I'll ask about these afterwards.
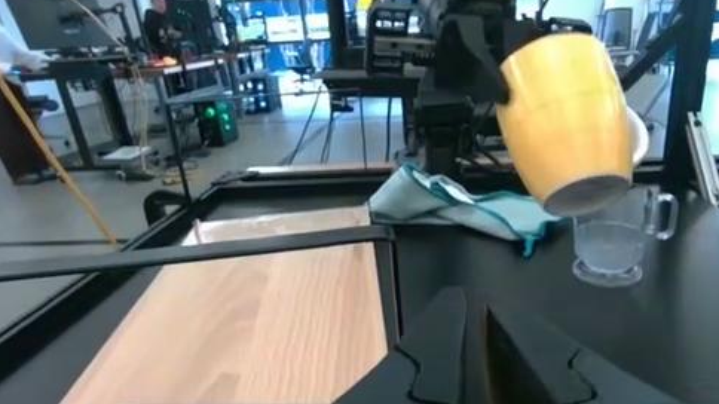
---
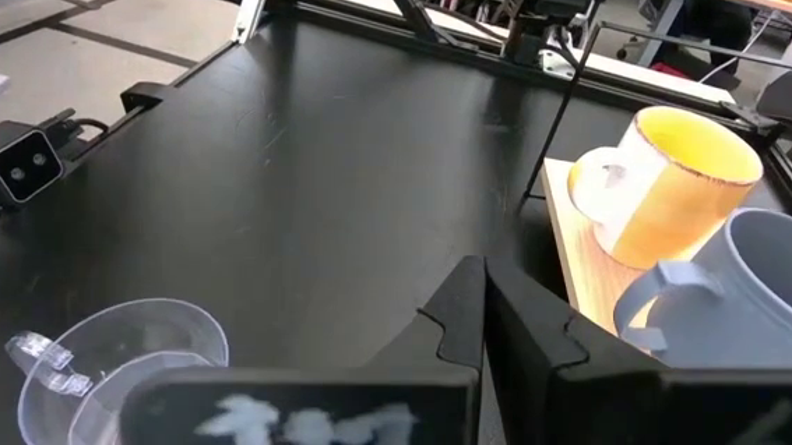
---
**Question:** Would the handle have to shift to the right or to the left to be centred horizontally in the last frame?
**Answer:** right

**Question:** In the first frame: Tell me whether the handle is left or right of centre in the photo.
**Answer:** right

